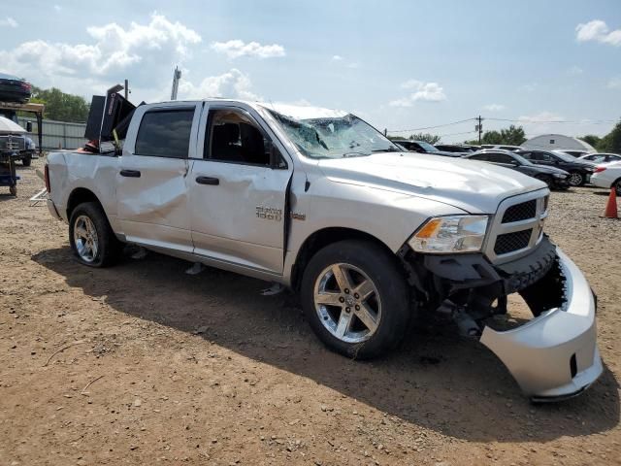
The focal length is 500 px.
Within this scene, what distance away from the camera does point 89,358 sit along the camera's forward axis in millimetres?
3627

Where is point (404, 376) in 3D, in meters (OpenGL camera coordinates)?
(0.64, -0.98, -3.43)

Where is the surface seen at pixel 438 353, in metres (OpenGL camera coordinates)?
(0.97, -0.92, -3.80)

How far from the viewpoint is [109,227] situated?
5551mm

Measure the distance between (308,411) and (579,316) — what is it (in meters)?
1.80

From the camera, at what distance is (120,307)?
15.1 ft

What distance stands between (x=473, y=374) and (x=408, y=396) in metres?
0.62

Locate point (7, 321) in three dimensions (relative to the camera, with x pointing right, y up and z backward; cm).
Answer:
(-257, -75, -422)

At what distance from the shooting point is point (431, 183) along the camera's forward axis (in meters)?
3.38

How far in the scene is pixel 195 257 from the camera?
4.63 m

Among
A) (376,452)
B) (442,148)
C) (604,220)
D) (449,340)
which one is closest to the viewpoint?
(376,452)

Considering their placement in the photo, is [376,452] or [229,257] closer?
[376,452]

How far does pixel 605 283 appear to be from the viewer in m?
5.54

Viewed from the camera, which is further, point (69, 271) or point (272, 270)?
point (69, 271)

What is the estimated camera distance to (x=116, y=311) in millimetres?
4523

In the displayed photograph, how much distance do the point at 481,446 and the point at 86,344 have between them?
2.91 meters

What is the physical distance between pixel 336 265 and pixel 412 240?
0.64 m

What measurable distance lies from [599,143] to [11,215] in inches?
3333

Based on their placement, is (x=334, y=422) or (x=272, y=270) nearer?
(x=334, y=422)

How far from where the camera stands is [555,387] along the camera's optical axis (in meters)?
2.97

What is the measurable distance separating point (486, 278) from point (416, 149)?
635 inches

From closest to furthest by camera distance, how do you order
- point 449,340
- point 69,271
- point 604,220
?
point 449,340
point 69,271
point 604,220

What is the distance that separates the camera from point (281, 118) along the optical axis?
165 inches
